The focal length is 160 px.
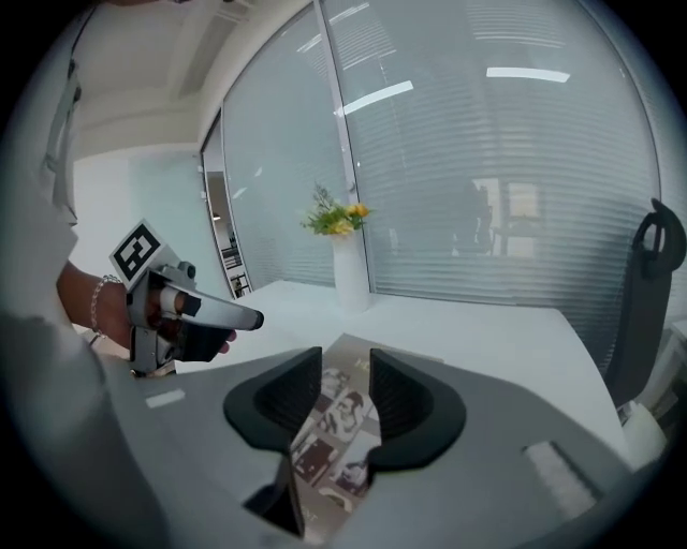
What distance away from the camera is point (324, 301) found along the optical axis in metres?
0.572

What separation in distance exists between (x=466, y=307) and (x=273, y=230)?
92.3 cm

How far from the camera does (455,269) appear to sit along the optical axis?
42.2 centimetres

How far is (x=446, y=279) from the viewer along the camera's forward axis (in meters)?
0.447

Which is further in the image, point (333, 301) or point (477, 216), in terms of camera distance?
point (333, 301)

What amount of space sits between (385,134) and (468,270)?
47.3 centimetres

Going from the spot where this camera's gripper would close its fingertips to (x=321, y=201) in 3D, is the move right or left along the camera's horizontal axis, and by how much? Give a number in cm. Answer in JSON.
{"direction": "left", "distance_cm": 5.2}

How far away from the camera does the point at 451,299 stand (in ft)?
1.470

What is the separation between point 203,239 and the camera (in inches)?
62.40

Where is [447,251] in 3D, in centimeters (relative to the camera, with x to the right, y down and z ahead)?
(29.4, -5.0, 42.3)

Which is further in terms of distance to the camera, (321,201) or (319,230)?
(319,230)

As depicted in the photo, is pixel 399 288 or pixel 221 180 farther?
pixel 221 180

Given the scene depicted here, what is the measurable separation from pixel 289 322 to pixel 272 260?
57.0 cm

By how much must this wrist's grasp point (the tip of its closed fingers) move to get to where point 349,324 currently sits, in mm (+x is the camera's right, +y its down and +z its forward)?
(18, 98, 319)

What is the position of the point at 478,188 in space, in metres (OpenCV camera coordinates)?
(0.343, -0.209, 0.324)

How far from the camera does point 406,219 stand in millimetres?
462

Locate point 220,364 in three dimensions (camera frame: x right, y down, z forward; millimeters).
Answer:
(-316, 243, 316)

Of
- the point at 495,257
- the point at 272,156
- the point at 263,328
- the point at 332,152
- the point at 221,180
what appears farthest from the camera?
the point at 221,180

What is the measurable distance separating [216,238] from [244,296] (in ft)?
5.135

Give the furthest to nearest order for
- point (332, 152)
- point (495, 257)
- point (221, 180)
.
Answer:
point (221, 180) → point (332, 152) → point (495, 257)

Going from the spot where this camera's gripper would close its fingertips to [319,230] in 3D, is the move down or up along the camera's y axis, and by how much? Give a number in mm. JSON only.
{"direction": "up", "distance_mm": 162}

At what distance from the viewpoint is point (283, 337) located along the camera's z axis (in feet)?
1.339

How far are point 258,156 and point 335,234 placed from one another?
0.781 m

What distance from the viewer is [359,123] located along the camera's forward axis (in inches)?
16.72

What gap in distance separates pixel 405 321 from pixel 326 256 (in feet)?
1.366

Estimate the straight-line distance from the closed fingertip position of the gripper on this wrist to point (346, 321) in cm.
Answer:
34.8

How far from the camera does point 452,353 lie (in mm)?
263
